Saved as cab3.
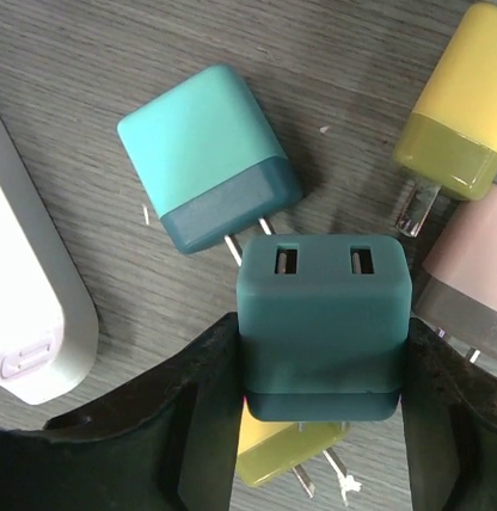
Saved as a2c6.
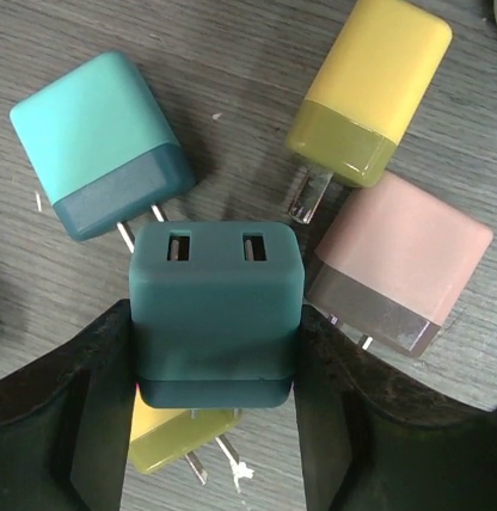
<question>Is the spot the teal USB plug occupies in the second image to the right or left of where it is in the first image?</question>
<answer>Left</answer>
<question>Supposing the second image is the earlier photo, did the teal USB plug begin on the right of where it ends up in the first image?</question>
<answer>No</answer>
